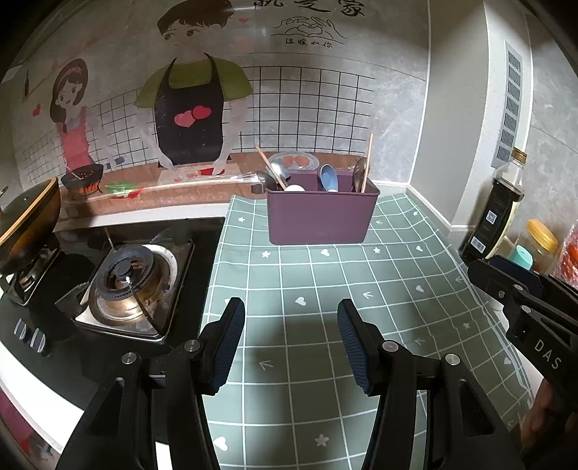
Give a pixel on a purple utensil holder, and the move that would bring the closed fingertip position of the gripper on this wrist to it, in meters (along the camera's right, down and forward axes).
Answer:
(320, 217), offset (0.050, -0.079, 0.231)

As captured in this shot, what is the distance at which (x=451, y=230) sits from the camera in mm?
368

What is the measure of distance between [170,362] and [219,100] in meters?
0.472

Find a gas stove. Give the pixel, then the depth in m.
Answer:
(126, 286), 0.261 m

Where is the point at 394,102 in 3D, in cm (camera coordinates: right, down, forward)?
(24.0, -32.5, 39.1)

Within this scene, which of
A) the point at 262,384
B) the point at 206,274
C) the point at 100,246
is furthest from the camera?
the point at 100,246

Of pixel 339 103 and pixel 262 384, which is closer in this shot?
pixel 262 384

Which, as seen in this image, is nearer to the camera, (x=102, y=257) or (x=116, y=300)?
(x=116, y=300)

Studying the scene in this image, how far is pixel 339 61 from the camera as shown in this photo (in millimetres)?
335

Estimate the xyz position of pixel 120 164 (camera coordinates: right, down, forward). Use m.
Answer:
(-0.434, -0.205, 0.420)

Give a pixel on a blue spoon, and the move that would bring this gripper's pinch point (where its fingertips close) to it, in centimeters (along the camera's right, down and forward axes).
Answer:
[329, 177], offset (6.9, -15.1, 24.2)

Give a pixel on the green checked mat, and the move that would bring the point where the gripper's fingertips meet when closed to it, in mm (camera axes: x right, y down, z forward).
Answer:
(325, 307), offset (49, 52, 163)

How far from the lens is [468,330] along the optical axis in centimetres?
23.9

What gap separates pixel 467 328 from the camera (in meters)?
0.242

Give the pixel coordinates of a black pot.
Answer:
(25,224)

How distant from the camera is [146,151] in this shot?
415mm

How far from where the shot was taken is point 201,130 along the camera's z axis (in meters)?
0.410

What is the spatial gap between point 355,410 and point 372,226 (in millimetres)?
364

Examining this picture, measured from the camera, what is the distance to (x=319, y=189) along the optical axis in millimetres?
400

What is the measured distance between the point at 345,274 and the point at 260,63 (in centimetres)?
43.5

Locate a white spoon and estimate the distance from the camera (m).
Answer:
(294, 188), 0.332 m

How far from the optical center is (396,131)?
1.434 feet
